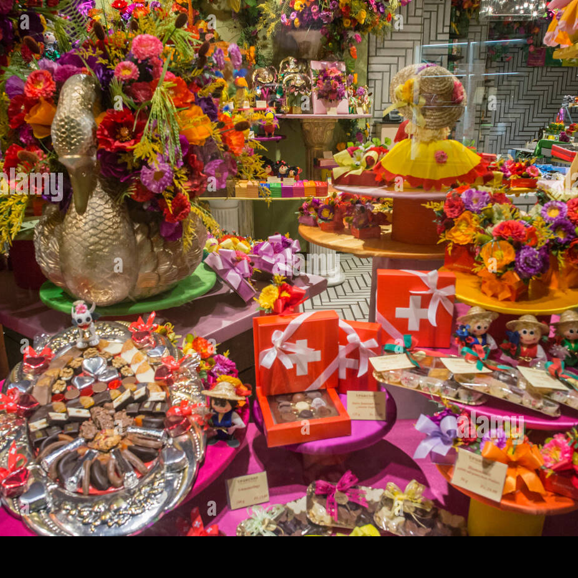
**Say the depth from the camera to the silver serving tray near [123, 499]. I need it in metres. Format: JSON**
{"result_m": 1.11}

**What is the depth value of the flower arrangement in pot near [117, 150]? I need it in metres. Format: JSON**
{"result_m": 1.27}

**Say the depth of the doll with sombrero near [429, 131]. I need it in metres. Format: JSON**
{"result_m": 1.65}

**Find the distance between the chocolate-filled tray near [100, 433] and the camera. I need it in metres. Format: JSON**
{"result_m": 1.20}

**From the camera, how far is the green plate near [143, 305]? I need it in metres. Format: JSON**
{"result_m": 1.44}

